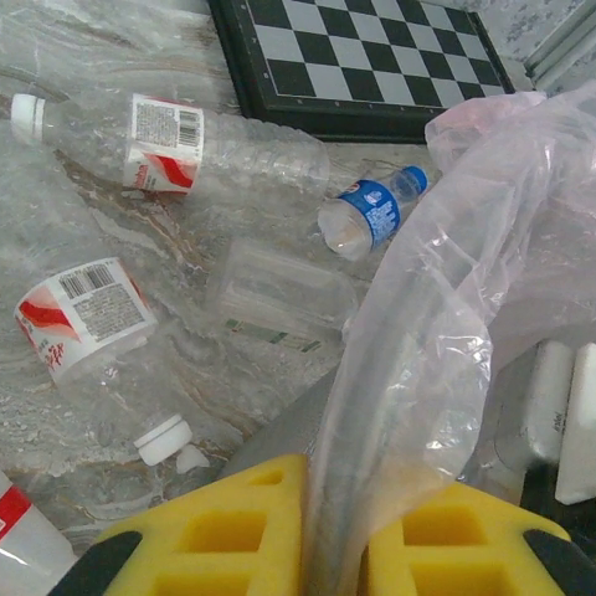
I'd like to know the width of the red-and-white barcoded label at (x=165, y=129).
About 0.048 m across.
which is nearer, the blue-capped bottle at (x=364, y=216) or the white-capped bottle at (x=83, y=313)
The white-capped bottle, by the look of it.
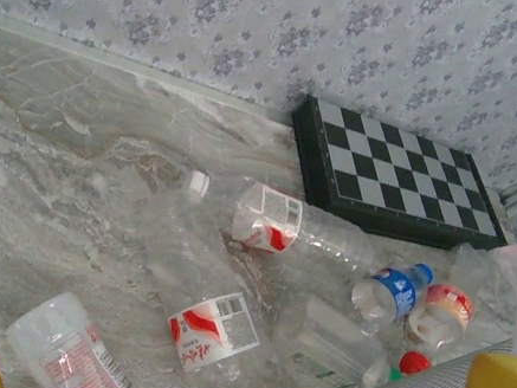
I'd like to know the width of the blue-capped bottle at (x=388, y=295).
About 0.055 m across.
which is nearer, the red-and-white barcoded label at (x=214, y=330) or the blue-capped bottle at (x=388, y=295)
The red-and-white barcoded label, by the look of it.
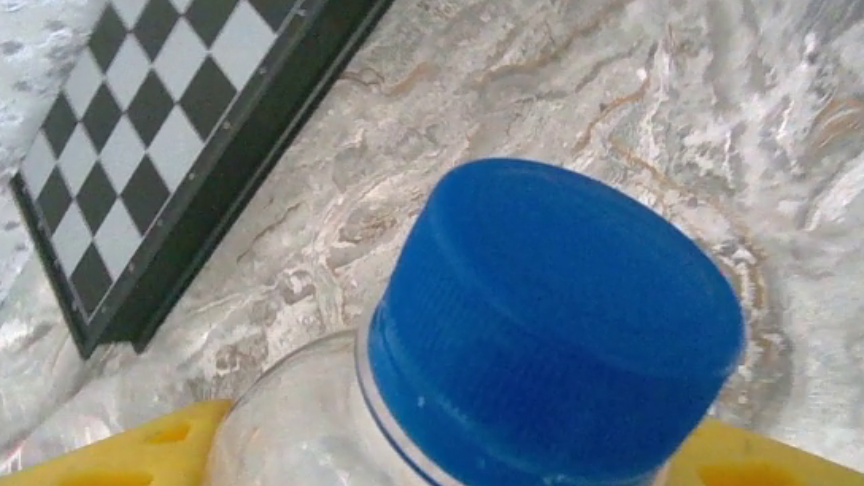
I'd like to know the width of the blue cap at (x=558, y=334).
About 0.028 m across.
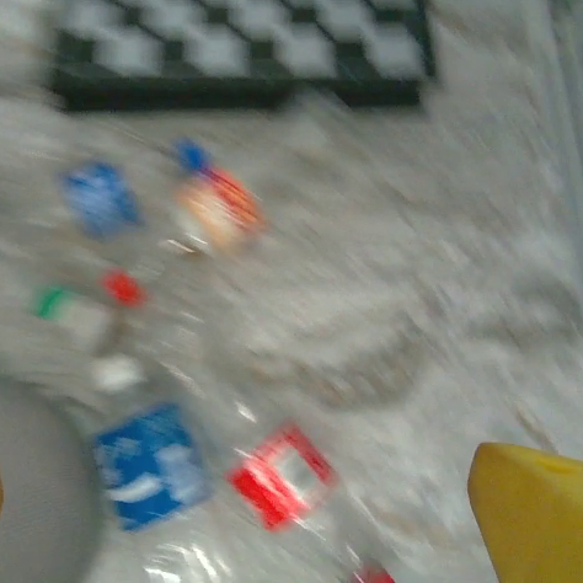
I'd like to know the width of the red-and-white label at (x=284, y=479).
About 0.055 m across.
